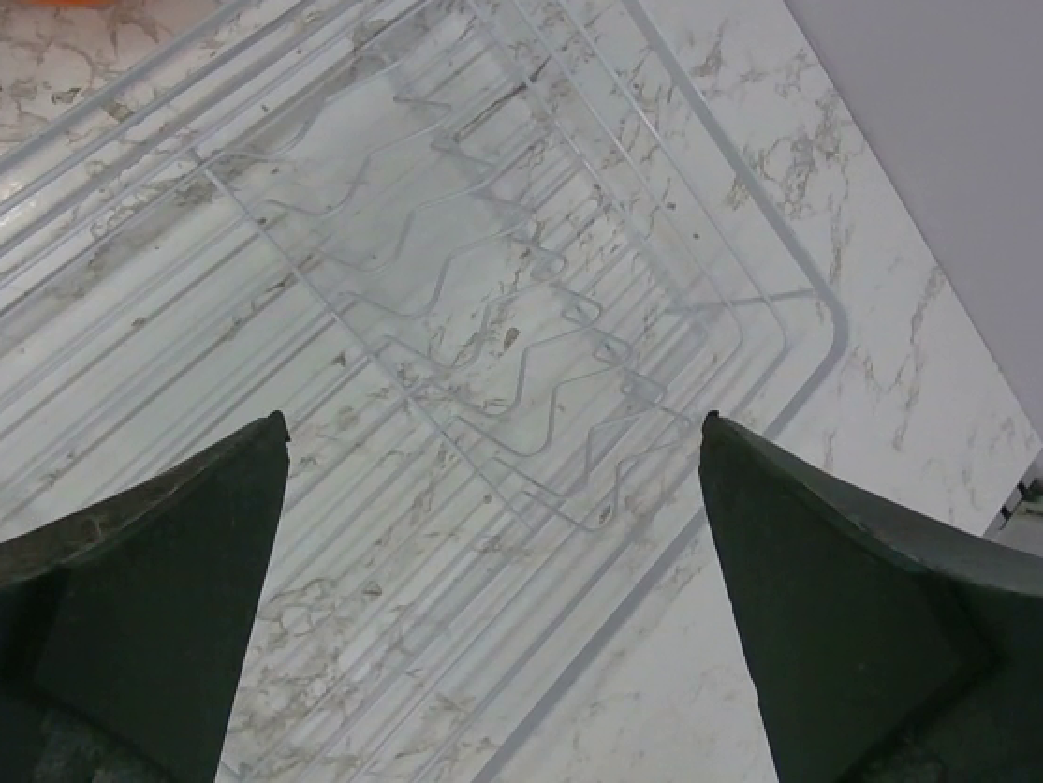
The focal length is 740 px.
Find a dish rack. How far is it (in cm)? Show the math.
Position in the image: (426, 206)
Edges: (140, 66), (567, 684)
Apparent span = √((567 - 140)² + (684 - 66)²) = 751 px
True span ≈ 42.2 cm
Distance from the camera = focal length × true span / apparent span = 740 × 42.2 / 751 = 41.6 cm
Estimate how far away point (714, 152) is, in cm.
49.5
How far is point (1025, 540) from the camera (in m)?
0.642
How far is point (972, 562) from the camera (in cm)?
7.7
